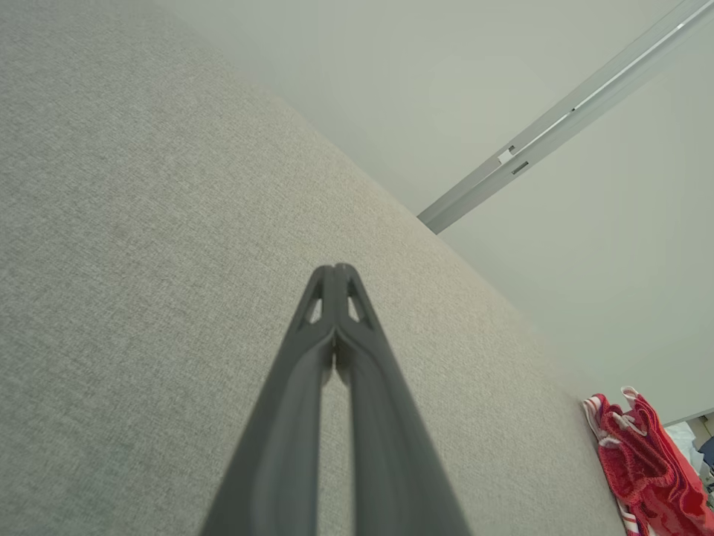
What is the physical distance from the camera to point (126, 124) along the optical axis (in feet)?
0.732

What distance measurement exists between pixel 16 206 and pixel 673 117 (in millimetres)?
941

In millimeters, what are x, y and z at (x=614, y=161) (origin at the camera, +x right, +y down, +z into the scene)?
(506, -209, 749)

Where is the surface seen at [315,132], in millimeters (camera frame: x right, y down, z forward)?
(-50, -165, 436)

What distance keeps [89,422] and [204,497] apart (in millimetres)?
60

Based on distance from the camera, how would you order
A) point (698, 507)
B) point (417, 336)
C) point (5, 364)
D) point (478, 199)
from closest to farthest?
point (5, 364) → point (417, 336) → point (698, 507) → point (478, 199)

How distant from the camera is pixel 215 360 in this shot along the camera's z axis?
7.27 inches

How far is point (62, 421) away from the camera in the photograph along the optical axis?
5.18 inches

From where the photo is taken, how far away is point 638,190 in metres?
0.780

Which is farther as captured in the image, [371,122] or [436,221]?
[436,221]

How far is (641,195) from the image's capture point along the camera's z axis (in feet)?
2.578

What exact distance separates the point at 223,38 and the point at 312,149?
0.442m

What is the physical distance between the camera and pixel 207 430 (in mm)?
167

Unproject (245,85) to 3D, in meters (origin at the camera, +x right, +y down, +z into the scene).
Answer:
(-0.120, -0.199, 0.377)

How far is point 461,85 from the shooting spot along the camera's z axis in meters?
0.680

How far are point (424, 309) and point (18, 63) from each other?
1.177 feet

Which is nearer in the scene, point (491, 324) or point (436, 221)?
point (491, 324)

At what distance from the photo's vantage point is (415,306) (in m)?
0.346

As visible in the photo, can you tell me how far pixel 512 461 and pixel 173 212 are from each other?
331mm

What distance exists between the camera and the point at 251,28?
2.077 feet

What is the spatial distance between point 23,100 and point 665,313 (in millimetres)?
1262

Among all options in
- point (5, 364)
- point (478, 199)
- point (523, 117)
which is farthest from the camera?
point (478, 199)
